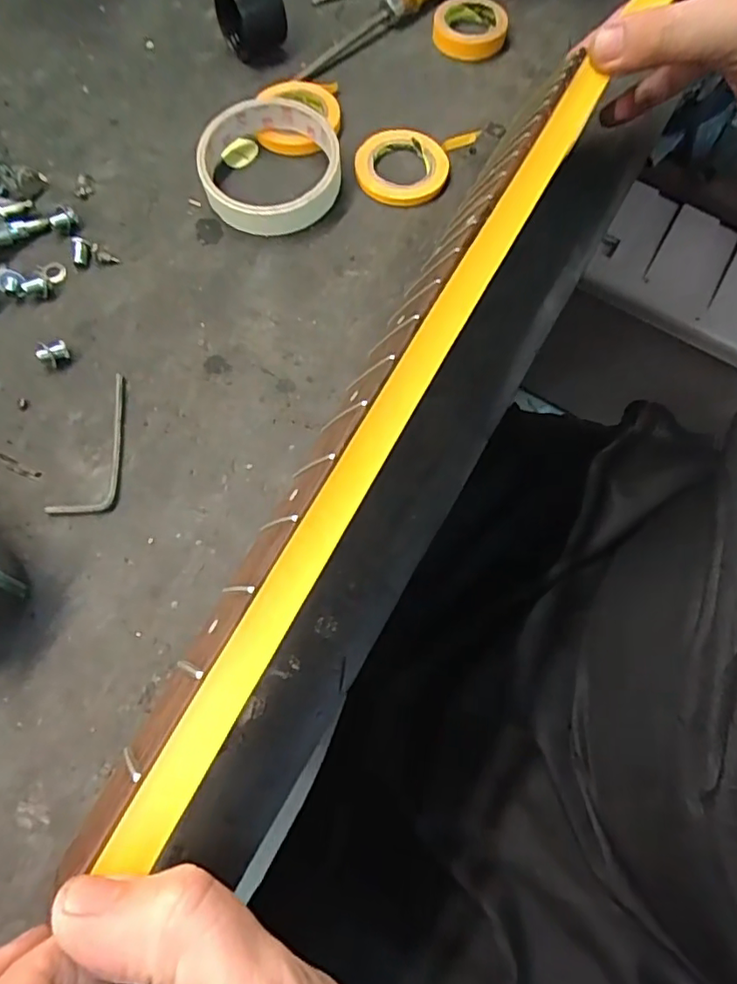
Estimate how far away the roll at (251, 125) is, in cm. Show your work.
Opposite edges: (196, 165), (341, 165)
Real size ≈ 8.9 cm
Size in the image = 341 - 196 = 145 px
Focal length ≈ 580 px
Distance from the camera = focal length × real size / size in the image = 580 × 8.9 / 145 = 35.6 cm
